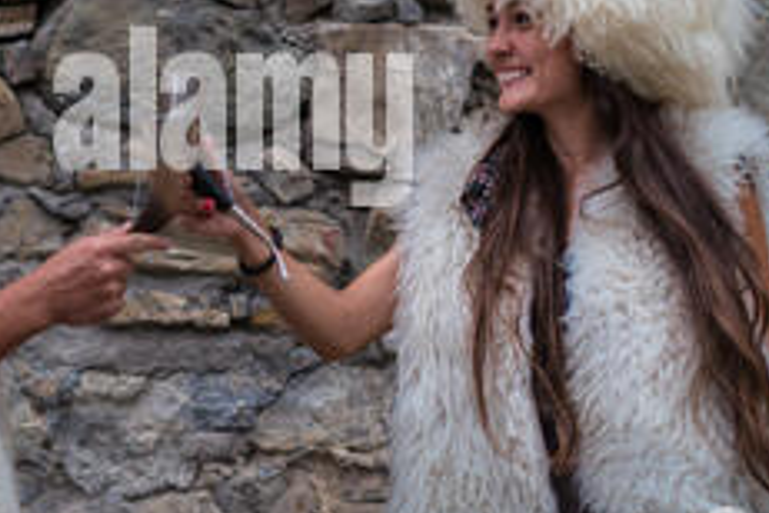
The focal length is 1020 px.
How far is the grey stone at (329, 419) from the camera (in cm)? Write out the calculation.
Edges: (256, 418), (387, 418)
Physical size ≈ 33.1 cm
Size in the image = 387 - 256 = 131 px
Distance from the camera = focal length · physical size / size in the image = 1020 · 33.1 / 131 = 257.7 cm
